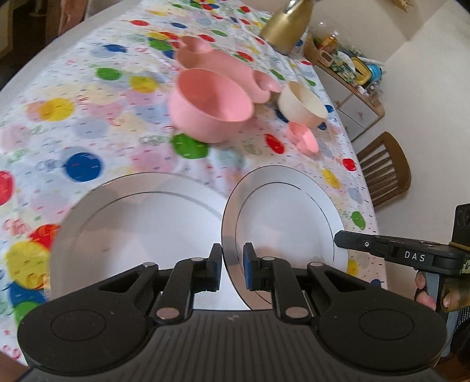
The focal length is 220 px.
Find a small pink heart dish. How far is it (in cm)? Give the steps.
Pixel: (304, 138)
Endpoints: (288, 122), (317, 153)
Apparent span = √((317 − 288)² + (153 − 122)²) = 42 px
Real span ≈ 8.3 cm
Distance from the camera = focal length × real span ÷ apparent span = 220 × 8.3 ÷ 42 = 43.5 cm
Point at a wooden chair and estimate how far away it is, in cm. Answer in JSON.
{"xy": [382, 173], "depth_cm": 101.5}
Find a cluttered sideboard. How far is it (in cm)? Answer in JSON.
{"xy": [352, 76], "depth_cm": 91.4}
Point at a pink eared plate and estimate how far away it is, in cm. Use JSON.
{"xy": [223, 68], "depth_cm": 41.8}
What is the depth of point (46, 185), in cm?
17.1
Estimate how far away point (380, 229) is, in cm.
101.2
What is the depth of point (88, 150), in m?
0.213
